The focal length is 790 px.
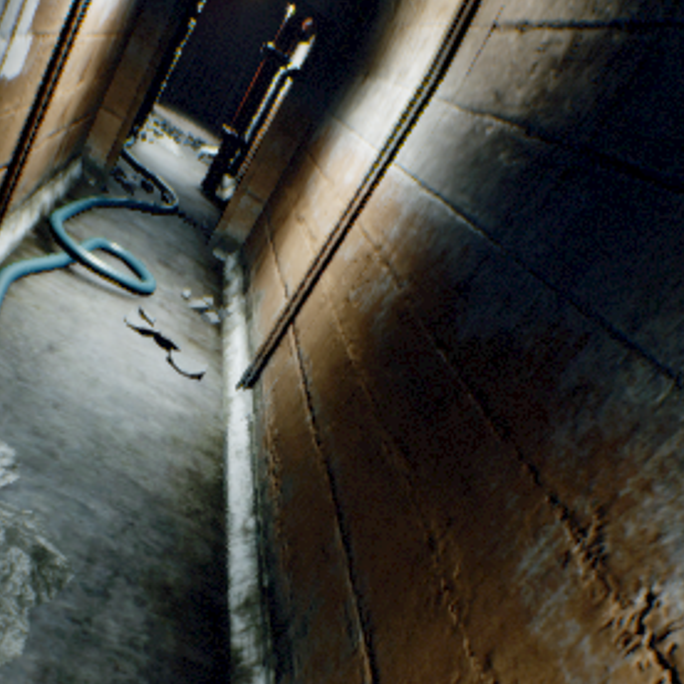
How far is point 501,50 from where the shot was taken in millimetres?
3725

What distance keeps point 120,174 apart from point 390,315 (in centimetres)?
606

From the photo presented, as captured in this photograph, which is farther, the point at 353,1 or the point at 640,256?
the point at 353,1

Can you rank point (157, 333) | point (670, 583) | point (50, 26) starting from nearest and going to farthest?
point (670, 583)
point (50, 26)
point (157, 333)

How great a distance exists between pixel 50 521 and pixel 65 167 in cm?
474

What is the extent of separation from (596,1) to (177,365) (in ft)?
9.20

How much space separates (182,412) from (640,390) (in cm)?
299

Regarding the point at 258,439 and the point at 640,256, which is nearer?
the point at 640,256

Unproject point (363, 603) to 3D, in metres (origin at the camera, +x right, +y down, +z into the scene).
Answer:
(0.06, 0.75, 2.20)

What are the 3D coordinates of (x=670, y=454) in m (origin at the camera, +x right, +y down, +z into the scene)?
(0.59, 0.22, 1.54)

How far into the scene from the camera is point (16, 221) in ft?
16.6

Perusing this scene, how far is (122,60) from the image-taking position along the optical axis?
24.4ft

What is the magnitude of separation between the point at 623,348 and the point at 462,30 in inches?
113

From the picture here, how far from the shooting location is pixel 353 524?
99.9 inches

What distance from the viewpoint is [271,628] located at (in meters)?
2.66

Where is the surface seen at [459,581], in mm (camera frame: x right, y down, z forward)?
(277, 577, 1862)

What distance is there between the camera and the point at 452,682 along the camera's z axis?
1668 millimetres

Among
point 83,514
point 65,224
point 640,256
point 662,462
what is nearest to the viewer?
point 662,462

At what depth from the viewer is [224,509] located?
142 inches

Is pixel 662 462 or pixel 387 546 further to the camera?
pixel 387 546

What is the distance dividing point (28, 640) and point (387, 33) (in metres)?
5.24

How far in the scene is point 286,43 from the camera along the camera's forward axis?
10687mm

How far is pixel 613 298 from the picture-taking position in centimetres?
199
